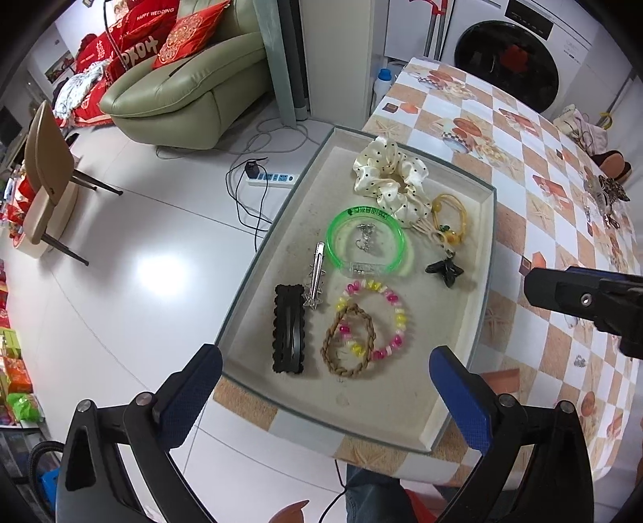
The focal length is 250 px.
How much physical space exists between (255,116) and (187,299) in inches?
38.36

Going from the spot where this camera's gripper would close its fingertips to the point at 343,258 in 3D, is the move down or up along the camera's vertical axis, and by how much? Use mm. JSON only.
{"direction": "up", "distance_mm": 51}

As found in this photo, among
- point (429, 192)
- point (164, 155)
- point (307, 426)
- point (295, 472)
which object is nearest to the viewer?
point (307, 426)

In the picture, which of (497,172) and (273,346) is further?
(497,172)

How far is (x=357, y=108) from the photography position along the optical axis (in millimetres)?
916

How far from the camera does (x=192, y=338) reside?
0.789 m

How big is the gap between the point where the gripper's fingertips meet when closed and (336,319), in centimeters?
8.2

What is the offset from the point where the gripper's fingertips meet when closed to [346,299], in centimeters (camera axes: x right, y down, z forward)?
(2.0, -1.3, 9.2)

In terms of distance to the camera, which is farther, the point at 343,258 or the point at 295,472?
the point at 295,472

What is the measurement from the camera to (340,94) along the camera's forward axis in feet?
2.838

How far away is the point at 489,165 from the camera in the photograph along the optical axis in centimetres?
28.2

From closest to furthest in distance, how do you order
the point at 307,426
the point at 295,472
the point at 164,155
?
the point at 307,426 → the point at 295,472 → the point at 164,155

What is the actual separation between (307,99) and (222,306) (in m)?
0.972

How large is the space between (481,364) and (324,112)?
1180 mm

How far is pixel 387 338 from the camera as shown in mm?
215

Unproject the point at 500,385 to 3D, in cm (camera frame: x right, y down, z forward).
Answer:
(19.2, 12.0, 20.1)

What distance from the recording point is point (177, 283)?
2.780 feet

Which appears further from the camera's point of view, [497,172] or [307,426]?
[497,172]

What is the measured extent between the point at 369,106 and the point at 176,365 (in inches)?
53.65

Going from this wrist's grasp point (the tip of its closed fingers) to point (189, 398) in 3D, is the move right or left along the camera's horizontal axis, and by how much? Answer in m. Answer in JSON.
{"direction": "left", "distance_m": 0.050}

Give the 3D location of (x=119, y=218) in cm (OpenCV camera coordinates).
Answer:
(-109.3, -30.3, 96.2)

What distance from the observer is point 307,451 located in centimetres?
66.5

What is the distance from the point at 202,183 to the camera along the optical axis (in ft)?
3.184

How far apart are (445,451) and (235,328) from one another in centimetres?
24.6

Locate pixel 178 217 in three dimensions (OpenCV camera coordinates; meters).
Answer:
(-0.638, -0.252, 0.930)

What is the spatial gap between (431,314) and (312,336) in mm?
117

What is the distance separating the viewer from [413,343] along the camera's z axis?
215 mm
